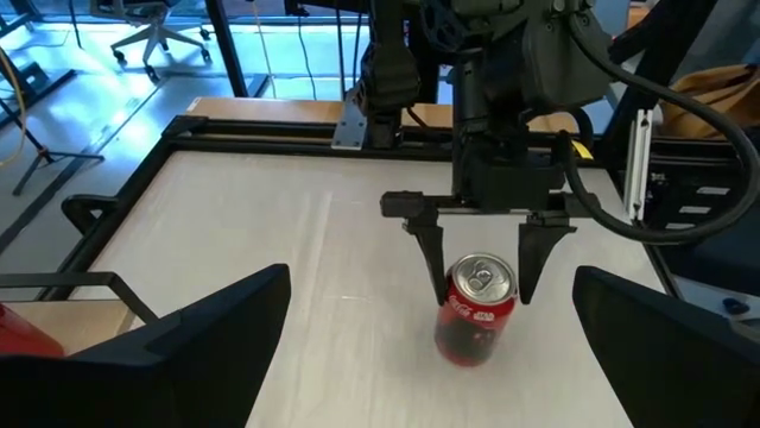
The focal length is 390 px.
the red Coca-Cola can located at [476, 309] z-depth: 321 mm
width across the red Coca-Cola can located at [476, 309]: 55 mm
